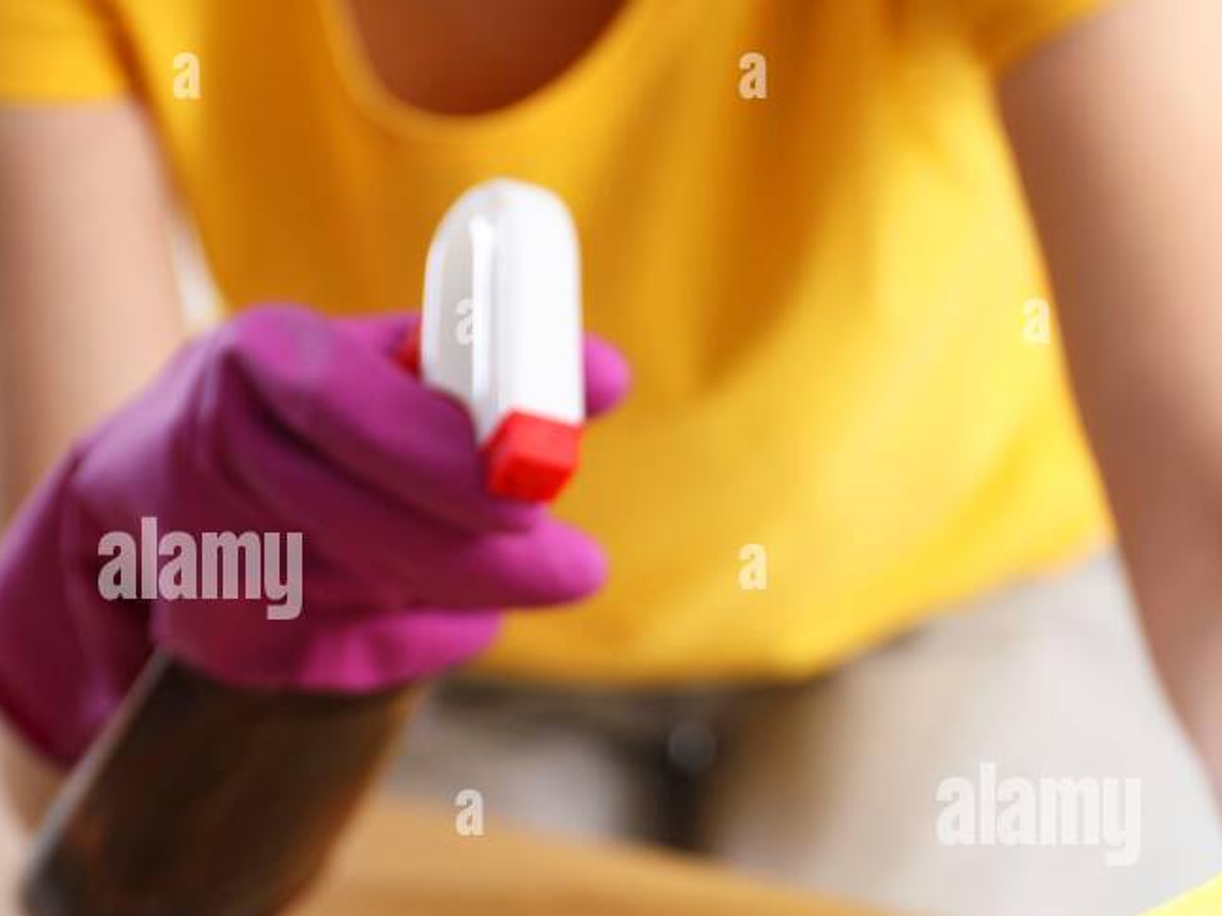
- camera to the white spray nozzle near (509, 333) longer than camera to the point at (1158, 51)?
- No.
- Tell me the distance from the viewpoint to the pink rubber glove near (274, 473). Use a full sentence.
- The z-distance from the camera to the pink rubber glove near (274, 473) is 95.3 cm.
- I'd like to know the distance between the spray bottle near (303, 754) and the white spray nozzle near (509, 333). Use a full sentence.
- The vector from the spray bottle near (303, 754) to the white spray nozzle near (509, 333) has a length of 23.2 cm.
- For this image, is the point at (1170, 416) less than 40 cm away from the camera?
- No.
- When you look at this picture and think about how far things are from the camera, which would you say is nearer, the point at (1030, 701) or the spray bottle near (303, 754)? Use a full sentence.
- Between the point at (1030, 701) and the spray bottle near (303, 754), the one closer to the camera is the spray bottle near (303, 754).
